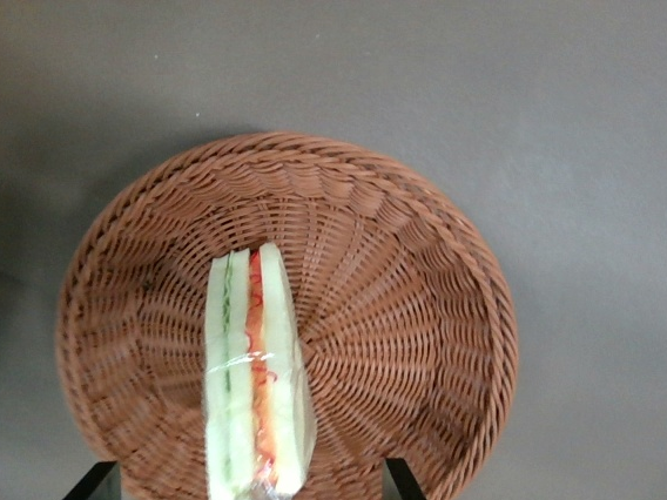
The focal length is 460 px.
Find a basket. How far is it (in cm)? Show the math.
Pixel: (409, 329)
Edge pixels: (98, 452), (477, 232)
Apparent span = sqrt((477 - 98)^2 + (452 - 232)^2) = 438 px
Real span: about 28.6 cm
Distance = focal length * real span / apparent span = 460 * 28.6 / 438 = 30.0 cm
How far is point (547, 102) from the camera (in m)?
0.292
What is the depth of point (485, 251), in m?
0.268
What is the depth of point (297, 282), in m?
0.318
